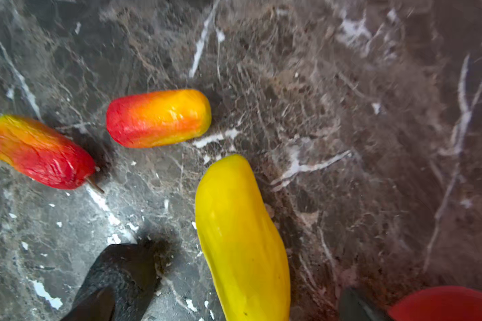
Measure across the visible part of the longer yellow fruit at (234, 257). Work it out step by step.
Physical size ≈ 5.1 cm
Edge pixels: (209, 267), (282, 241)
Size in the image = √((282 − 209)² + (267 − 241)²) = 77 px
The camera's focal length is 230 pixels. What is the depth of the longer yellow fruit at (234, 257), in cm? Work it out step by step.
Depth = focal length × physical size ÷ size in the image = 230 × 5.1 ÷ 77 = 15.2 cm
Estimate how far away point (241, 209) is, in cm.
14.4
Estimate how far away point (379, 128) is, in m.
0.186
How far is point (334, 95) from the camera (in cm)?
18.8
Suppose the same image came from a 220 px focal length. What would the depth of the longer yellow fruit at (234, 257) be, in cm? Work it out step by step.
Depth = focal length × physical size ÷ size in the image = 220 × 5.1 ÷ 77 = 14.6 cm
